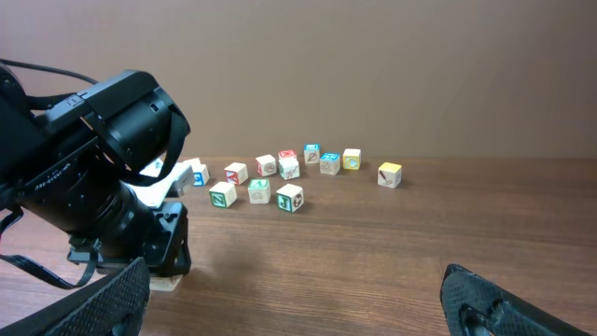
**So how far away from us is the whitish wooden cube at (289,194) in this picture?**
0.457 m

**How wide is the whitish wooden cube at (289,194) from the gripper's point of view?**
0.042 m

